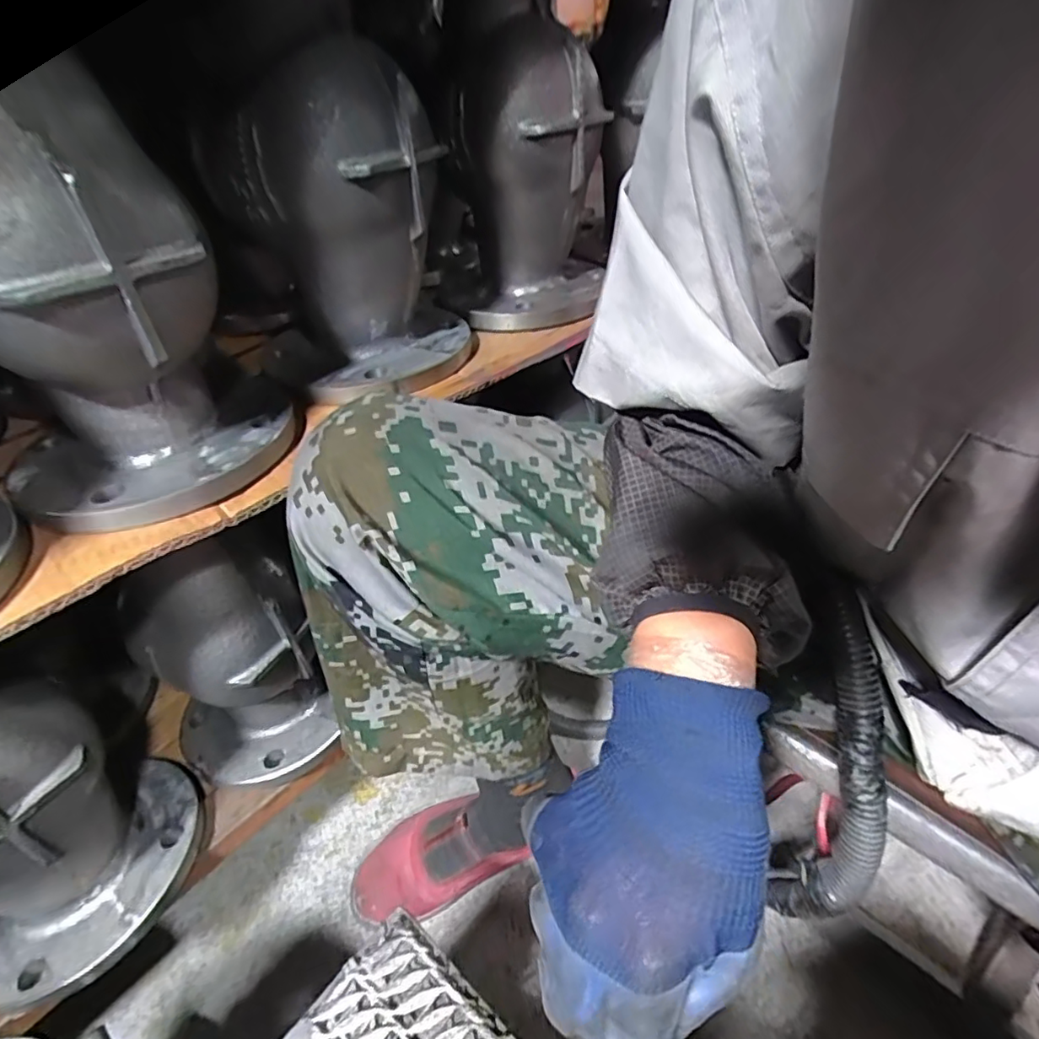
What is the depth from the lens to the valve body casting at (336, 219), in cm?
40.6
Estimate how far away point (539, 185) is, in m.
0.431
